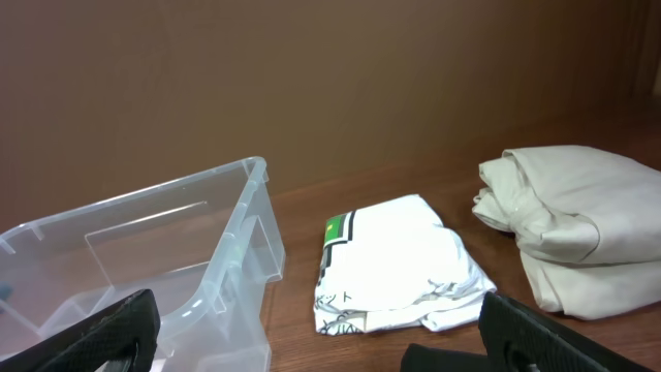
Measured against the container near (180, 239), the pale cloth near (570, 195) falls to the right in the image.
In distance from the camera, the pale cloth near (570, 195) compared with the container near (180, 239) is closer.
